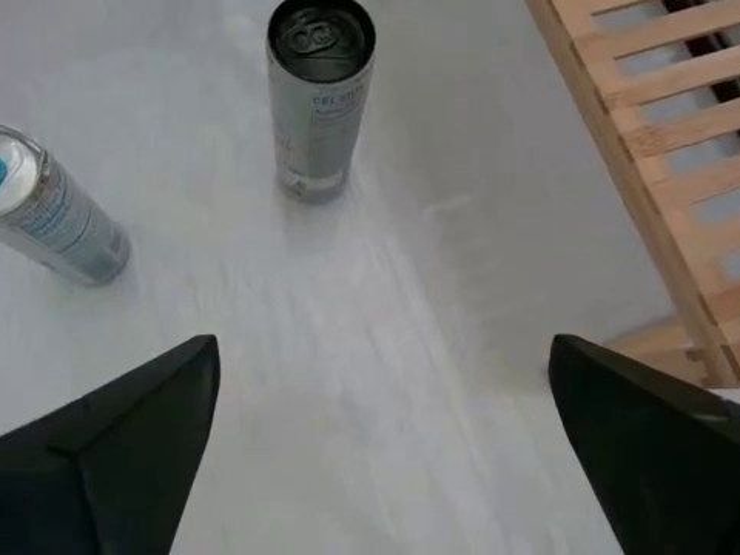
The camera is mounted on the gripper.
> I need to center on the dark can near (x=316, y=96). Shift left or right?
Left
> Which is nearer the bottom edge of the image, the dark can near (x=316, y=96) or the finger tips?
The finger tips
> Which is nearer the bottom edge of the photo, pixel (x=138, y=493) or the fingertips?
Pixel (x=138, y=493)
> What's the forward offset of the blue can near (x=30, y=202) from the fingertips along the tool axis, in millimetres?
147 mm
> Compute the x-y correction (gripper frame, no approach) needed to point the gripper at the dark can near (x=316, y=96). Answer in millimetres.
Left: 24 mm; up: 53 mm
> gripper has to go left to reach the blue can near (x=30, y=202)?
Yes
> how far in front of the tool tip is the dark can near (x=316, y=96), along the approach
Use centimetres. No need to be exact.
18 cm
